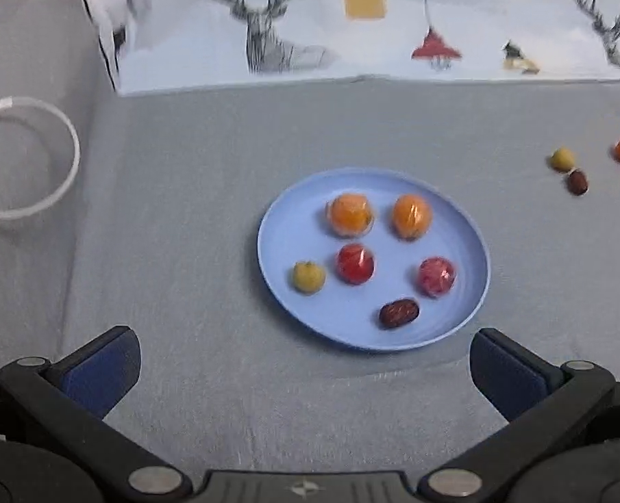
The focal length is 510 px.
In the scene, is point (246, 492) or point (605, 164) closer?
point (246, 492)

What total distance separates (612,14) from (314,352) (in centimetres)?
80.0

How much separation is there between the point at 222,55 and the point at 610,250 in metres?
0.531

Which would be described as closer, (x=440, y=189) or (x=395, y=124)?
(x=440, y=189)

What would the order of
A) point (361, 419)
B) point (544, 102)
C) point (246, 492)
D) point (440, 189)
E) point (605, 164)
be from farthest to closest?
point (544, 102)
point (605, 164)
point (440, 189)
point (361, 419)
point (246, 492)

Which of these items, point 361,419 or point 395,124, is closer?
point 361,419

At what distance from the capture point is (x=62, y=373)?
102 mm

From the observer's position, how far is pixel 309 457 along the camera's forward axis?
331mm

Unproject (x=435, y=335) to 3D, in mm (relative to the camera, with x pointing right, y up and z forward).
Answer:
(98, -67, 389)

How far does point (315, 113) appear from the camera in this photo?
580 mm

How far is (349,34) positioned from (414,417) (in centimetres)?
53.3

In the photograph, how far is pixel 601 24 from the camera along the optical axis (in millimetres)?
723

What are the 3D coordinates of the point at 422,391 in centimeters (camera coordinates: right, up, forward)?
(8.3, -10.5, 36.5)

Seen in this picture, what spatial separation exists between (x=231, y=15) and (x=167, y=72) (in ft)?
0.411

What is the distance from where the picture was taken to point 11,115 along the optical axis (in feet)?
1.039

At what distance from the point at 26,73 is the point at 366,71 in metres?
0.440

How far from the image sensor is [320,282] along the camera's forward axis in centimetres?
40.8

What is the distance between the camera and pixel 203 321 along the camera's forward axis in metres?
0.392

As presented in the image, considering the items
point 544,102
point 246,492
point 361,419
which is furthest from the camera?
point 544,102

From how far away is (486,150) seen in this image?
55.9 centimetres

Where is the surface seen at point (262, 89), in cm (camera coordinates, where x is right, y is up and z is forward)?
(-5.9, 20.1, 60.8)

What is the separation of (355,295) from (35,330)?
0.247m

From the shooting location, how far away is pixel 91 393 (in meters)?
0.112
